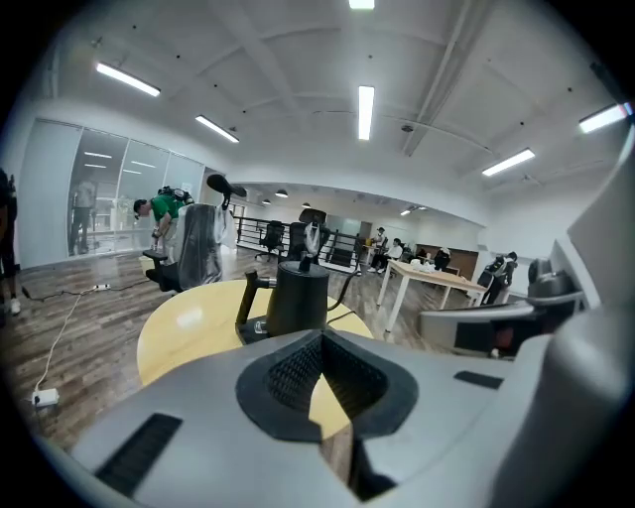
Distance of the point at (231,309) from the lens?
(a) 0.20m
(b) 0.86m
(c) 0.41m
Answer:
(c)
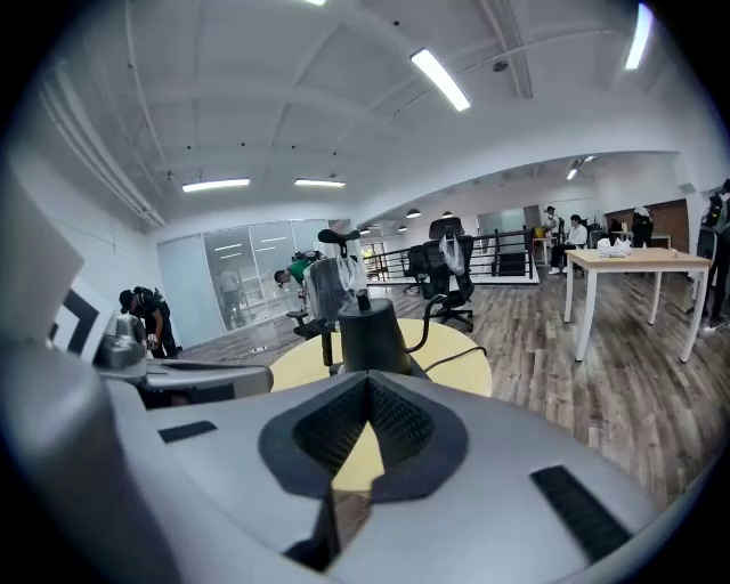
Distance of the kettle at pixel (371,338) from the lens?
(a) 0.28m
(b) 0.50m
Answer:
(a)
